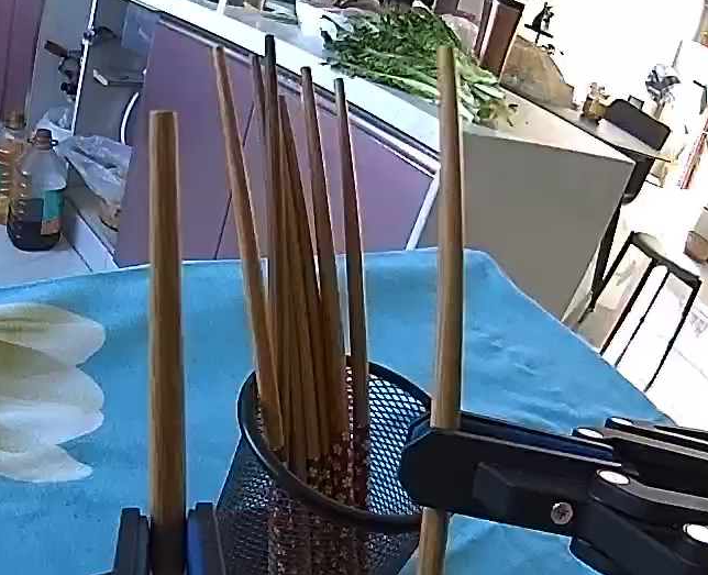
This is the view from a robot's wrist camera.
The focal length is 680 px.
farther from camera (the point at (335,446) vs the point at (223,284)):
The point at (223,284)
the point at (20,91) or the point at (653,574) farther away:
The point at (20,91)
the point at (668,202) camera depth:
503.4 cm
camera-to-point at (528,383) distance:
50.8 cm
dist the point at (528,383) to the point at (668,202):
520.6 cm
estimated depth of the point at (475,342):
53.5 cm
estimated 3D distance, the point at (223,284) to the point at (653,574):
37.0 cm
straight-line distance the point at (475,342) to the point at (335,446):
30.1 cm
